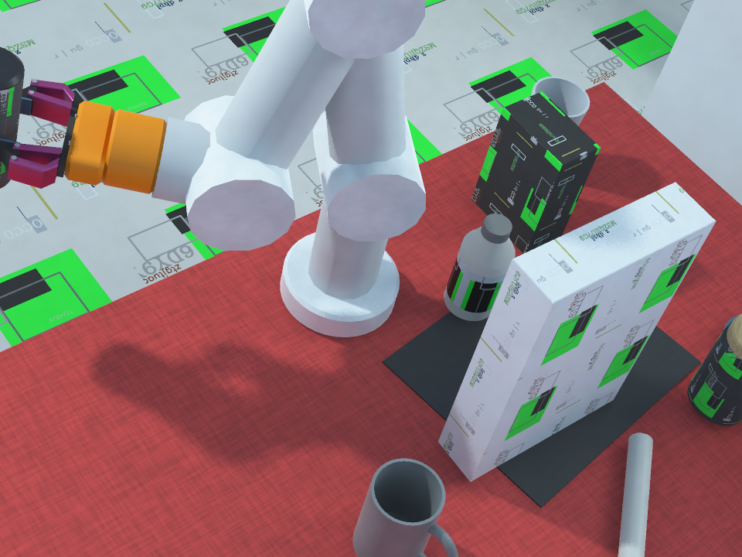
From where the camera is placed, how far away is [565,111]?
1539 mm

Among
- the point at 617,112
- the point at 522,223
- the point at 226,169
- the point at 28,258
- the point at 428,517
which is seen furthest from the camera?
the point at 28,258

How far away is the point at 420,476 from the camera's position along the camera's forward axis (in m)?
1.159

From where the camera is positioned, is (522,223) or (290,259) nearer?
(290,259)

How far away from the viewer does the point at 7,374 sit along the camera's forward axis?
124.2cm

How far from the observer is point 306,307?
1320 millimetres

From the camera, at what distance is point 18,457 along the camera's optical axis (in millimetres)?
1187

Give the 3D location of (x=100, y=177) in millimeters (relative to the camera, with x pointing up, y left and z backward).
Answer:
(88, 235, -1107)

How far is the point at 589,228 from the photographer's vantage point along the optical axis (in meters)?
1.100

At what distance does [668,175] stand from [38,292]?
1.128m

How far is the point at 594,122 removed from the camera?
163.6 centimetres

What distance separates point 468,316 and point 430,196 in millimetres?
184

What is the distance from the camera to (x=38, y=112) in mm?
1139

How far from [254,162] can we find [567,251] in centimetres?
27.9

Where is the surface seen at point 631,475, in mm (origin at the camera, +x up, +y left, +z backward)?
(-196, -260, -1271)

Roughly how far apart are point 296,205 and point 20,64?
1.369 meters

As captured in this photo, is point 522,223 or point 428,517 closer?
point 428,517
